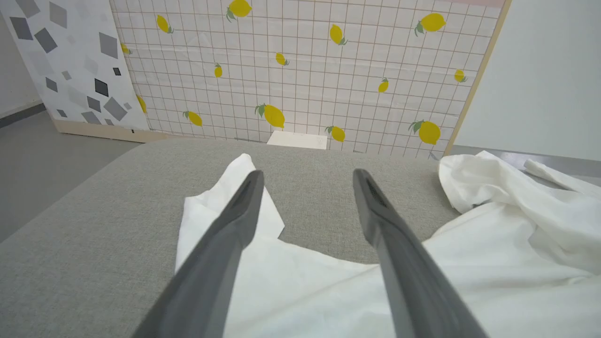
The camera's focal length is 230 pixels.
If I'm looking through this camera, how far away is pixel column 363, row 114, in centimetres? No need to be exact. Close to 87 cm.
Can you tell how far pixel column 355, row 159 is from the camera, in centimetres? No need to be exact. 37 cm.
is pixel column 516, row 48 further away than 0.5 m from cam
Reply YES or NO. YES.
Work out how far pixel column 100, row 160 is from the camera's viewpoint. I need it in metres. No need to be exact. 0.99 m, roughly.
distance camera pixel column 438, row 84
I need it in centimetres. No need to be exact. Pixel column 438, row 84 sits about 77 cm away.
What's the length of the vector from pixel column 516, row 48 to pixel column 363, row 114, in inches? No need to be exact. Roughly 25 in in a straight line.
